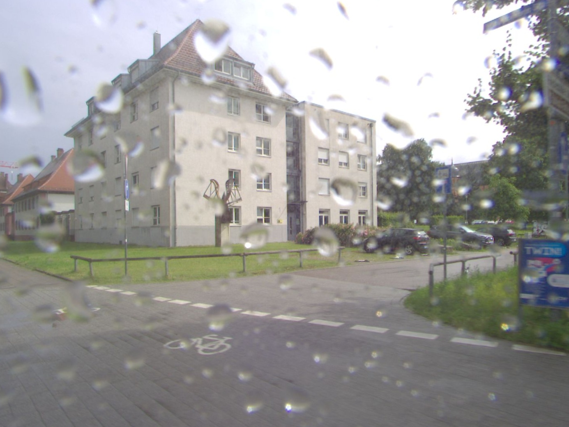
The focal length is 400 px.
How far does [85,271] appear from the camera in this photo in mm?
13656

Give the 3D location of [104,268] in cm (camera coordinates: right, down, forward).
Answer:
(-642, 190, 1436)

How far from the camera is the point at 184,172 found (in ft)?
92.2

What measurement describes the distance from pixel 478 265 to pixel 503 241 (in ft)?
75.4

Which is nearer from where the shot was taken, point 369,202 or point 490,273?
point 490,273

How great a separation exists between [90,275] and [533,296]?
11.2m

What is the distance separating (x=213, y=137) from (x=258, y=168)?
15.1 feet

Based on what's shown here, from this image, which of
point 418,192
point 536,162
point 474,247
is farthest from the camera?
point 418,192

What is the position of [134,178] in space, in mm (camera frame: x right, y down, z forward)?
(-12076, -2739, 32747)

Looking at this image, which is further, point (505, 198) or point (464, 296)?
point (505, 198)

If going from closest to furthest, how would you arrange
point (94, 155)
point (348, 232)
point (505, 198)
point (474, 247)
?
point (474, 247) → point (348, 232) → point (505, 198) → point (94, 155)

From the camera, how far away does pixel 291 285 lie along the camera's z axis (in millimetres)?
10865

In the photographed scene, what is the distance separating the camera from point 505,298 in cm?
732

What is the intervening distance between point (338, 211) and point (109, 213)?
21.2m

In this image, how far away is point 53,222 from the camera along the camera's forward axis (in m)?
53.6

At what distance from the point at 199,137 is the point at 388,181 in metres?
51.6

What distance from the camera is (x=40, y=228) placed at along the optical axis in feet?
194

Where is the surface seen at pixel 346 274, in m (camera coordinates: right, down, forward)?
(2.08, 1.95, 13.36)

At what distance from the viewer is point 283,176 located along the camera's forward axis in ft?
112

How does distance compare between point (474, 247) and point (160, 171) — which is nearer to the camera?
point (474, 247)

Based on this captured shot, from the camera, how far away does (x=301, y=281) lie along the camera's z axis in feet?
37.4

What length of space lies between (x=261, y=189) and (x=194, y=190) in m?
6.18

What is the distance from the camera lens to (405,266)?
1618 centimetres
